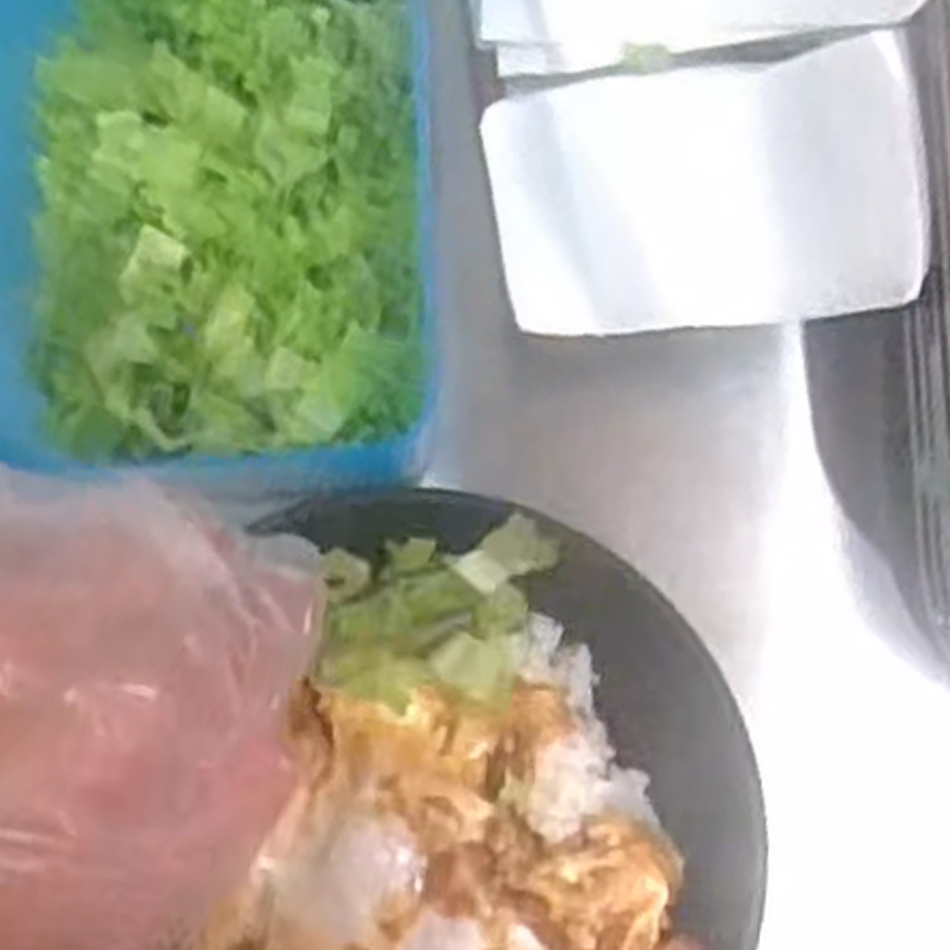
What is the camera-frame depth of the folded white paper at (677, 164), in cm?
40.4
